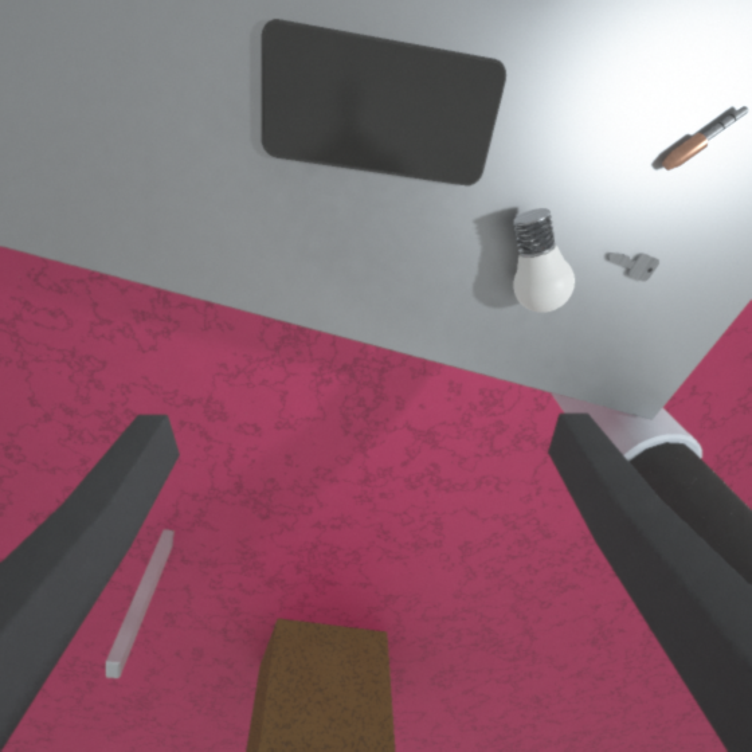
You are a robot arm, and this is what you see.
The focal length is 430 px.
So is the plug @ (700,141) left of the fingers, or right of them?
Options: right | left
right
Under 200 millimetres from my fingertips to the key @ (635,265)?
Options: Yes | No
No
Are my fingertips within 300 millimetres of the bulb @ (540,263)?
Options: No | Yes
Yes
